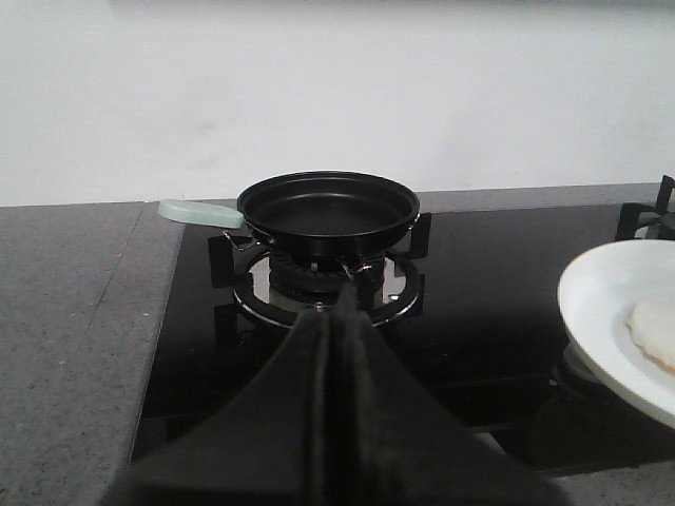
which one closer to camera, the spot at pixel (22, 369) or the spot at pixel (470, 143)?

The spot at pixel (22, 369)

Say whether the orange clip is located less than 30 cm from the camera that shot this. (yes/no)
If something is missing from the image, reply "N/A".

N/A

The pale green handle is how far from the camera? If something is missing from the image, reply "N/A".

About 37.9 cm

